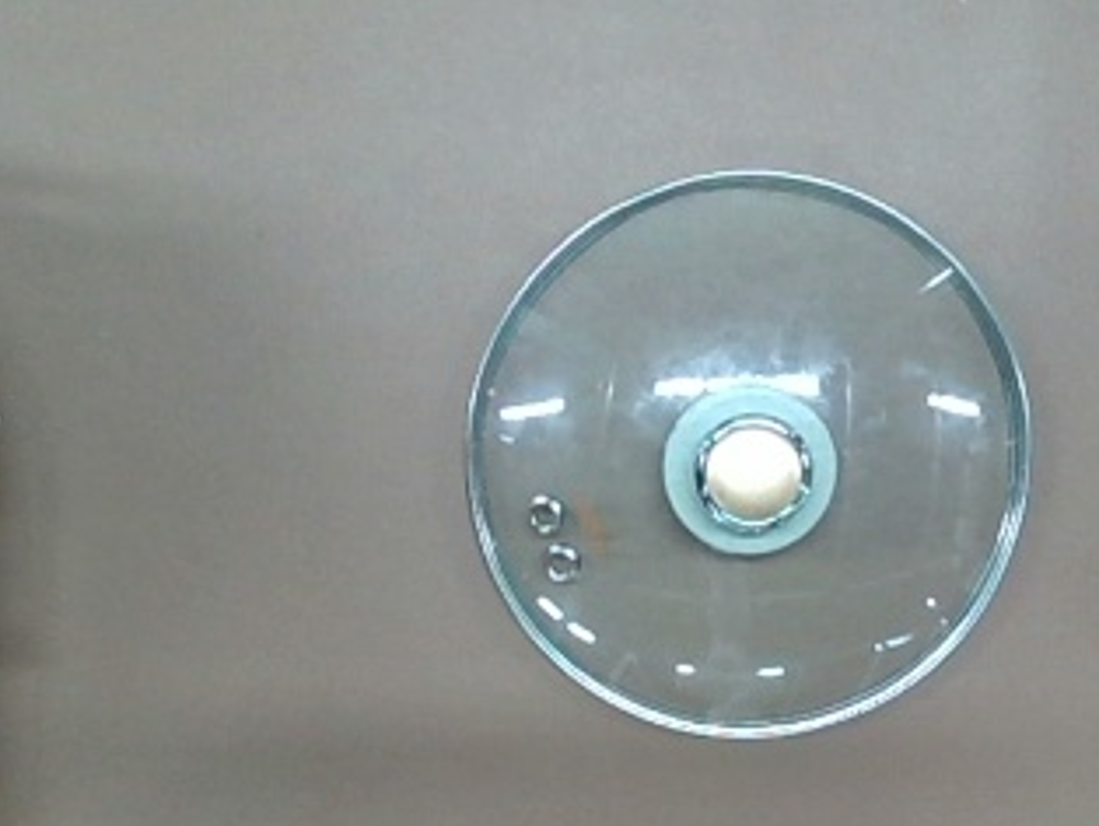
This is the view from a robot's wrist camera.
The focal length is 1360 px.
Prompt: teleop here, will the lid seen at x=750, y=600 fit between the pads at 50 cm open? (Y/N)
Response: Y.

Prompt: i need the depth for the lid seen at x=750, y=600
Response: Roughly 0.590 m from the viewpoint.

